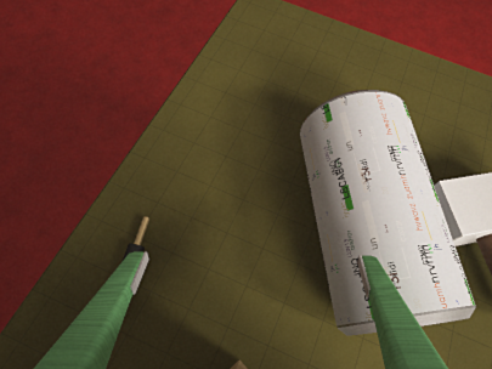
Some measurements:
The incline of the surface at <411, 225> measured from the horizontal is 2 deg.
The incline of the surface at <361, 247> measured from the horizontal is 41 deg.
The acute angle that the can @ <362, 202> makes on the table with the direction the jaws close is 82 deg.
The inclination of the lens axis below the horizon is 66 deg.
